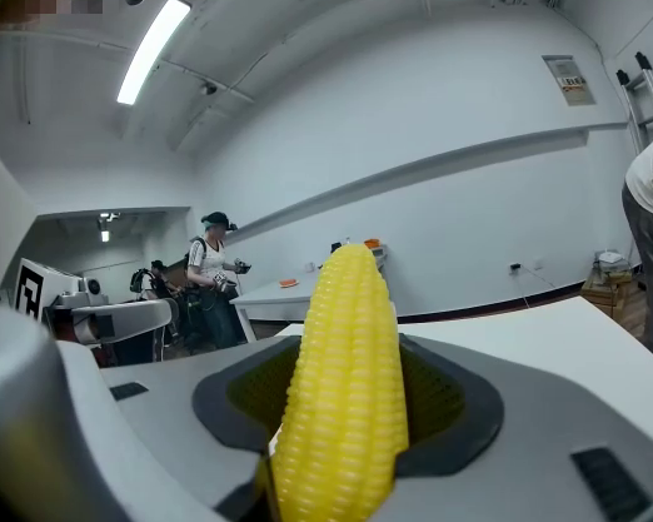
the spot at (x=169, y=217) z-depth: 152 in
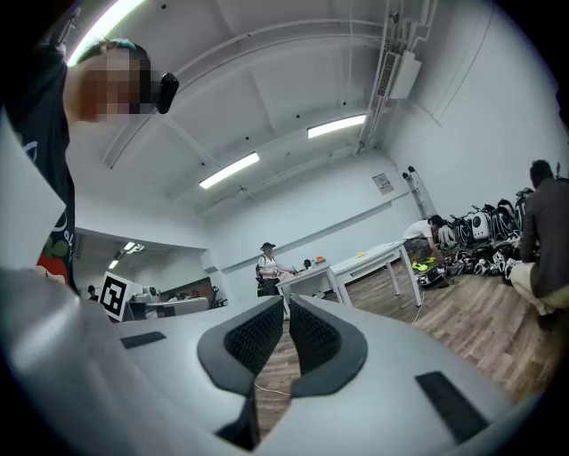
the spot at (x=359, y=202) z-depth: 121 in
